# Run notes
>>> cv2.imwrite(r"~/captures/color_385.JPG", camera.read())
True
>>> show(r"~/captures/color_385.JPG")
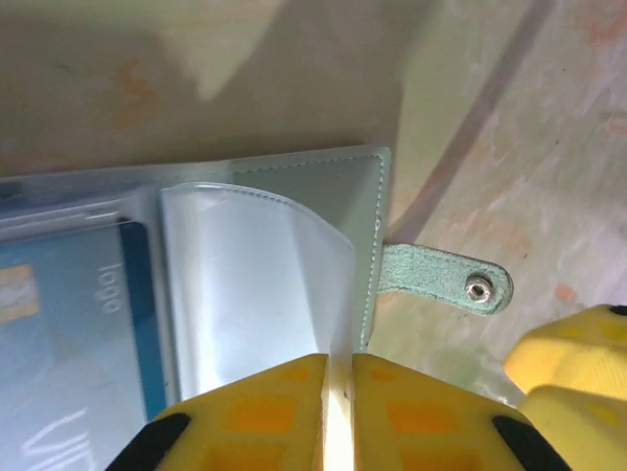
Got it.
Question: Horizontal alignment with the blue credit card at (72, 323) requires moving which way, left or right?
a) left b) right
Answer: a)

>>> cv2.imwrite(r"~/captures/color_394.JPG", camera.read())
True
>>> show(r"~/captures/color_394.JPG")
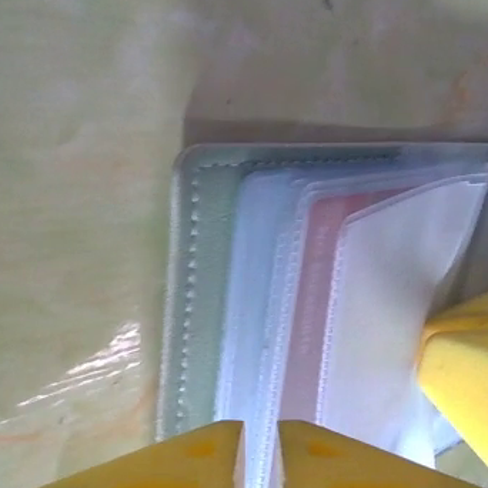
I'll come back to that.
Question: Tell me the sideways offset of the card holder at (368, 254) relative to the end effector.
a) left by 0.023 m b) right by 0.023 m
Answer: b)

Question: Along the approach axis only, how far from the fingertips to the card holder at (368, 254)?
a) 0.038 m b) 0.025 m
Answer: a)

